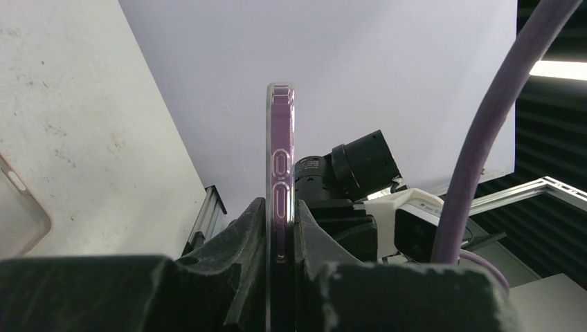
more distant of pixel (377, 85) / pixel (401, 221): Pixel (377, 85).
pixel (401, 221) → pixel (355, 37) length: 24.3 in.
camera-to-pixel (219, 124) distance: 29.7 in.
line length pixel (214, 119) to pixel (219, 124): 0.7 in.
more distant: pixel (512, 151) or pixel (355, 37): Pixel (512, 151).
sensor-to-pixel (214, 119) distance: 29.4 in.
